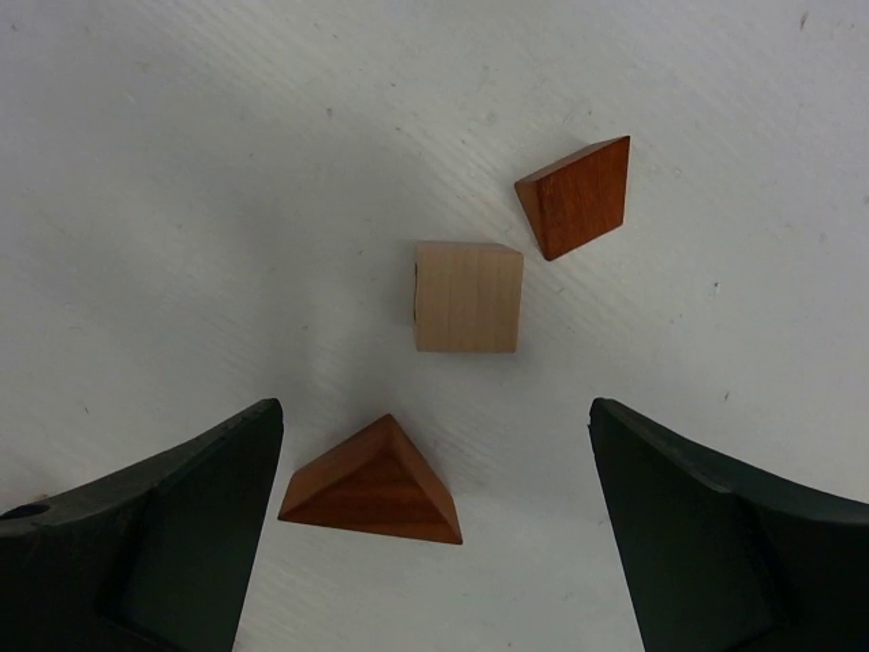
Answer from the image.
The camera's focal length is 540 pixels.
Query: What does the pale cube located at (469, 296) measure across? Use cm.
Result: approximately 3.0 centimetres
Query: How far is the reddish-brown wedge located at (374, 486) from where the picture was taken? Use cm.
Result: approximately 16.4 centimetres
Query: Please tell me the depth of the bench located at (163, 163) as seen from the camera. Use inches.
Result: approximately 6.4 inches
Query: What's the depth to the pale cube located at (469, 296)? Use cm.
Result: approximately 15.2 centimetres
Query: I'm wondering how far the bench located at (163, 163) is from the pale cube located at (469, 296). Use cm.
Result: approximately 10.3 centimetres
